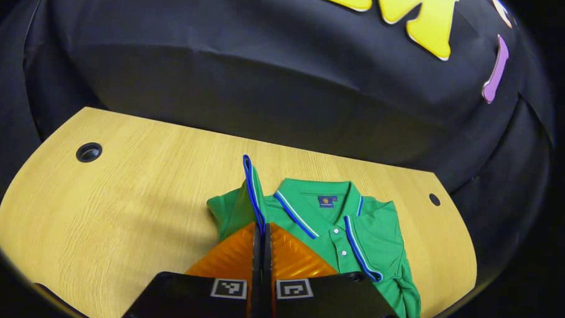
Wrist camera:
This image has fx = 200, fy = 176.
Of the two, the point at [204, 11] and the point at [308, 103], the farther is the point at [308, 103].
Of the two, the point at [233, 100] and the point at [223, 22], the farther is the point at [233, 100].
Of the two, the point at [339, 24] and the point at [104, 178], the farther is the point at [339, 24].
The z-distance from the camera to the point at [423, 110] is 373 mm.
Measured in 3D, the distance from the point at [104, 178] to the point at [423, 110] is 643 mm.
